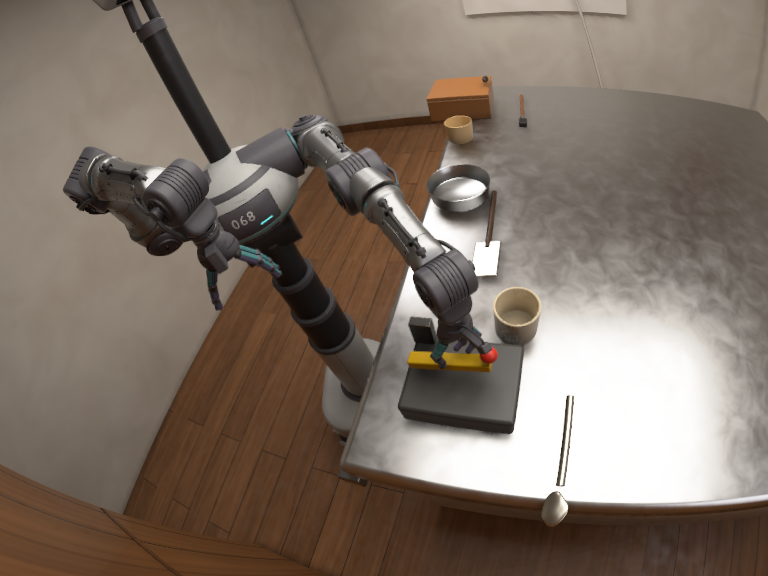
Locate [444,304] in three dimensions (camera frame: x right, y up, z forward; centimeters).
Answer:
(6.9, -1.9, 41.9)

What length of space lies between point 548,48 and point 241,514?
11.750 feet

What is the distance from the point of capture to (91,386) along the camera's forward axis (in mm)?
1374

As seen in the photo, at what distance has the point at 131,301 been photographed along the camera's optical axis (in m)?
1.613

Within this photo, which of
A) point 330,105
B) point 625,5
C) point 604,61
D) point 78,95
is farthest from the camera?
point 330,105

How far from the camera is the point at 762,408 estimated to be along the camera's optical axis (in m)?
0.411

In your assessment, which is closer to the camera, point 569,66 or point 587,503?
point 587,503

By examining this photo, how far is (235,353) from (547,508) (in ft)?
6.153

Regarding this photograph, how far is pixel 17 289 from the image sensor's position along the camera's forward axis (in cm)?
101.5

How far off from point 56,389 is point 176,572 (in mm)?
1268

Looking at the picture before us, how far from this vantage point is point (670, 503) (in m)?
0.400

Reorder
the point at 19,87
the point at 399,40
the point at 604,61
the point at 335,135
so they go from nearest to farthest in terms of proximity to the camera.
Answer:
the point at 335,135 < the point at 19,87 < the point at 604,61 < the point at 399,40

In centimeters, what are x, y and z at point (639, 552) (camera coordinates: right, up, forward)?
(92.4, -95.6, 86.4)

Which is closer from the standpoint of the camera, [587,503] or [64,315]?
[587,503]

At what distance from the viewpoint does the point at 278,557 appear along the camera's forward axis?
1149 mm

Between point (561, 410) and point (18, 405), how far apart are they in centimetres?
197.3

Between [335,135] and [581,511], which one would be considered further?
[335,135]

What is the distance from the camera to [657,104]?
1.117 meters

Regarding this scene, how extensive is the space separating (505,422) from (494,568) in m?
0.944

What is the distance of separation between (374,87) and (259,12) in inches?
49.02

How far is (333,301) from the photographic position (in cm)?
100.5

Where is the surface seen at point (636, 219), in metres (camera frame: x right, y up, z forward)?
(0.647, 0.176, 0.784)

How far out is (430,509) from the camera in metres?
1.224
